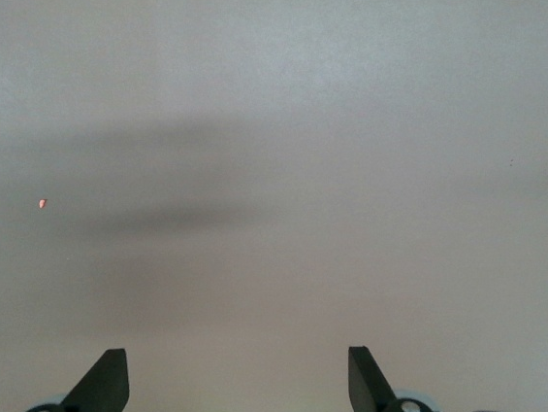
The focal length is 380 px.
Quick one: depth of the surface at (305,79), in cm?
48.1 cm
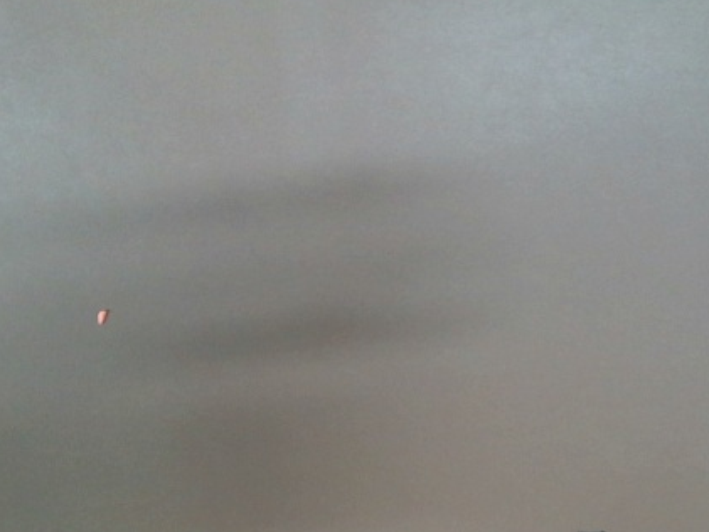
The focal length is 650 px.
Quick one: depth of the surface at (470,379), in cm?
54.9 cm
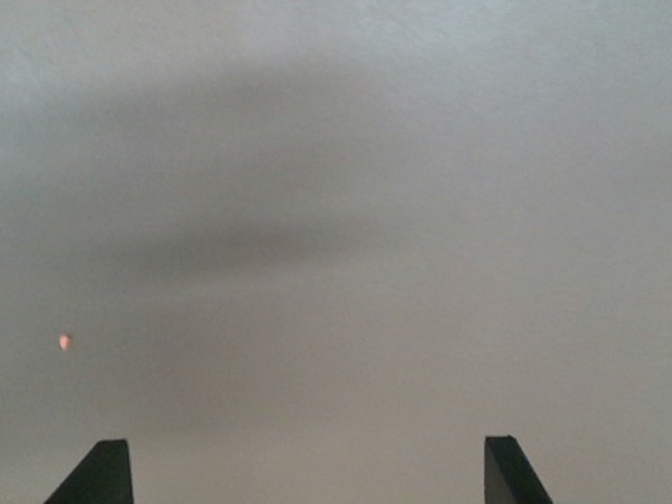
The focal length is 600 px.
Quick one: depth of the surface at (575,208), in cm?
44.7 cm
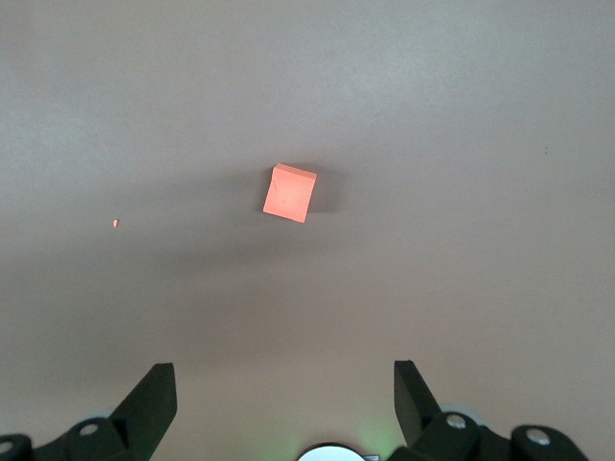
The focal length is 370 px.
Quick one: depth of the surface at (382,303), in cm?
60.8 cm
